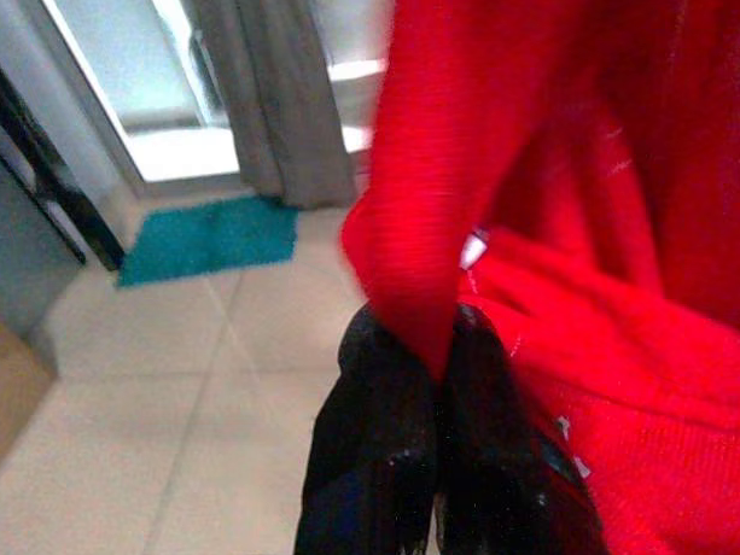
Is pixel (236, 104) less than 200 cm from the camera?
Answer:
yes
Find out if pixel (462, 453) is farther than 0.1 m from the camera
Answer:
no
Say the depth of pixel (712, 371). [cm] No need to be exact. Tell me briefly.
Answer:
Pixel (712, 371) appears at a camera distance of 9 cm.
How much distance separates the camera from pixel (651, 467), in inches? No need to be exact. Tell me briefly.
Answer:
The camera is separated from pixel (651, 467) by 3 in.
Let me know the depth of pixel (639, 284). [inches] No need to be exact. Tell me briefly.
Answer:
The distance between the lens and pixel (639, 284) is 4 in.
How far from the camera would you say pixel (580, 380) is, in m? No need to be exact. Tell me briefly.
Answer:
From where the picture was taken, pixel (580, 380) is about 0.09 m away.
